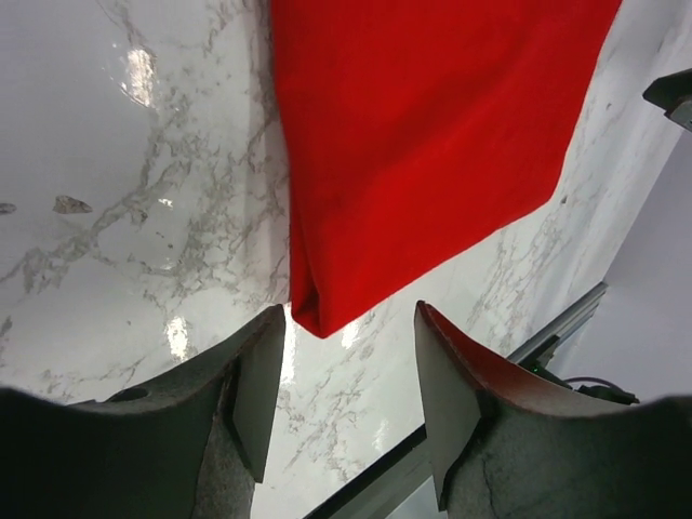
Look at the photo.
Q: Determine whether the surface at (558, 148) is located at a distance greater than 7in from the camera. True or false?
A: true
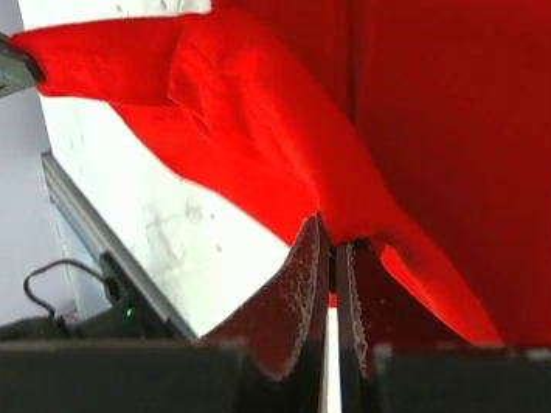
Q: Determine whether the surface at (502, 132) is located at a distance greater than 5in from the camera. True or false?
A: true
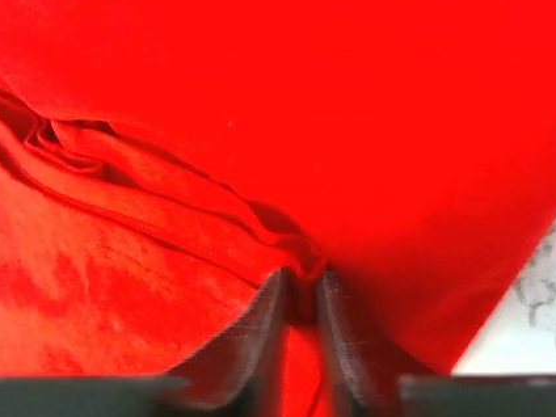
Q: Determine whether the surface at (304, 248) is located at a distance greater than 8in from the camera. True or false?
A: false
